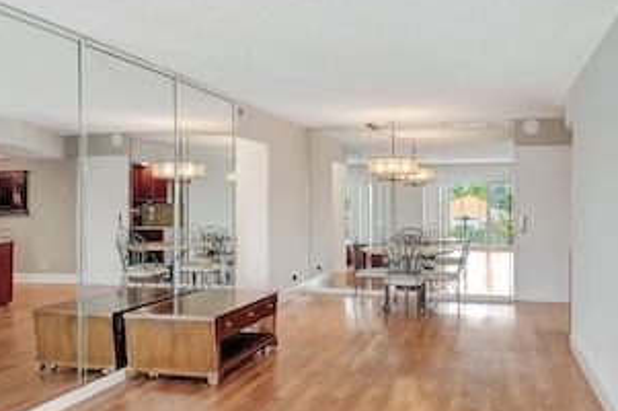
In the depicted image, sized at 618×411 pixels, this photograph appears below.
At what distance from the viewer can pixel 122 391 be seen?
4324 millimetres

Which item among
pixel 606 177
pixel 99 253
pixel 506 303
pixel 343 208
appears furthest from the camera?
pixel 343 208

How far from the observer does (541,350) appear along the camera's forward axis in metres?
5.15

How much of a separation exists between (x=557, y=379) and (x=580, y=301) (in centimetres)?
89

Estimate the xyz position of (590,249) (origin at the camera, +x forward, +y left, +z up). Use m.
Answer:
(4.28, -2.20, -0.35)

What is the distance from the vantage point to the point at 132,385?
14.6 feet

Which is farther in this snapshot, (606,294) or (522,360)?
(522,360)

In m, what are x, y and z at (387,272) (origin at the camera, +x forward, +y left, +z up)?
(7.26, -1.03, -0.86)

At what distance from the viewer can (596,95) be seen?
410 cm

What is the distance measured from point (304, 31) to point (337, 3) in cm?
63

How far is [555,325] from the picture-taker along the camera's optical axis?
6185mm

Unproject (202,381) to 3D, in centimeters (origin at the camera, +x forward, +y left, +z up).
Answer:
(446, 80, -135)

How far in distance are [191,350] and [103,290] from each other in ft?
2.58

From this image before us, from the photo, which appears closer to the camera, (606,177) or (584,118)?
(606,177)

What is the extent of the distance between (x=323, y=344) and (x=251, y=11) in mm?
3276

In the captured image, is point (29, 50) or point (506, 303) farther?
point (506, 303)

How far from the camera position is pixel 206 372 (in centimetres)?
434

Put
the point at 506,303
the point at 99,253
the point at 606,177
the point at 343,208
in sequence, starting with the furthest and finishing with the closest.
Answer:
the point at 343,208
the point at 506,303
the point at 99,253
the point at 606,177

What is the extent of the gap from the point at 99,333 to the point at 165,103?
2.08m

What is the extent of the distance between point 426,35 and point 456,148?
7.82 metres

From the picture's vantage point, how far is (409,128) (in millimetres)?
8551

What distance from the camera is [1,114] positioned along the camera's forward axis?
373 cm

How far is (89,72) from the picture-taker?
4.32 metres
